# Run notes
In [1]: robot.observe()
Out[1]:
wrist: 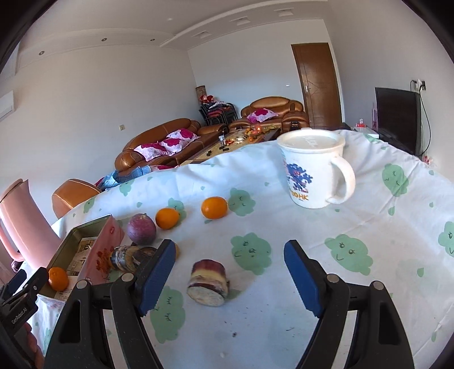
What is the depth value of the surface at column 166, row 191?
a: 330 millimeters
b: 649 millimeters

a: 330 millimeters

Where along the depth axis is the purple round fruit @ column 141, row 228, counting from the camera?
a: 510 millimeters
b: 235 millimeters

b: 235 millimeters

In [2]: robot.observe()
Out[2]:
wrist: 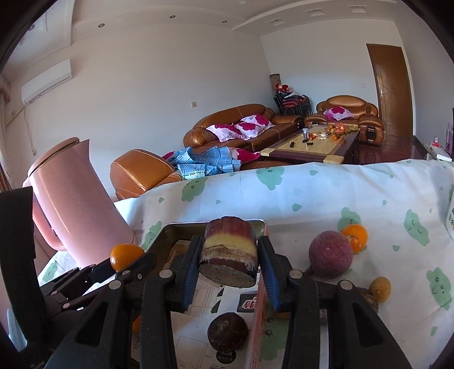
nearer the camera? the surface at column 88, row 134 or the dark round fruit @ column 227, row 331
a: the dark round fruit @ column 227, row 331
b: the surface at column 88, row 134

a: the dark round fruit @ column 227, row 331

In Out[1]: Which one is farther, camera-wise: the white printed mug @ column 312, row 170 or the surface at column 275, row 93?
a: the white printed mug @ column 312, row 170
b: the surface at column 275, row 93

b: the surface at column 275, row 93

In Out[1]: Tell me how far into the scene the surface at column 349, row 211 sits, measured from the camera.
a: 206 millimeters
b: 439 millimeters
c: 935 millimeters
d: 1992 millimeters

a: 206 millimeters

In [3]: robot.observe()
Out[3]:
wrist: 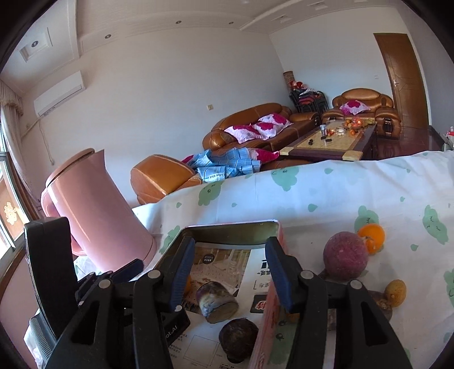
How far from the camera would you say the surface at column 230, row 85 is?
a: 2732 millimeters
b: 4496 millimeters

a: 2732 millimeters

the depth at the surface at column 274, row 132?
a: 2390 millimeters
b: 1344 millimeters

a: 2390 millimeters

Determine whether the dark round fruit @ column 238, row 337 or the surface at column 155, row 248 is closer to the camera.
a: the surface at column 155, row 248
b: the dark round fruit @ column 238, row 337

b: the dark round fruit @ column 238, row 337

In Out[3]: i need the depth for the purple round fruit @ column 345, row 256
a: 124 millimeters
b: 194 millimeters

a: 124 millimeters

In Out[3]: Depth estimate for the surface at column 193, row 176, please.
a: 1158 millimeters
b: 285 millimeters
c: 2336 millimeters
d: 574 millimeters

a: 1158 millimeters

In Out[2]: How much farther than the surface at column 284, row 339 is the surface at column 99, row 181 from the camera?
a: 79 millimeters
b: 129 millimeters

b: 129 millimeters

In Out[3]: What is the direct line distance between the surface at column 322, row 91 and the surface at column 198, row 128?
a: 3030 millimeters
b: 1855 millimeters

a: 3030 millimeters

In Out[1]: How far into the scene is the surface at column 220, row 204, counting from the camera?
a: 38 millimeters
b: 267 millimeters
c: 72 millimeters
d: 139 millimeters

b: 267 millimeters

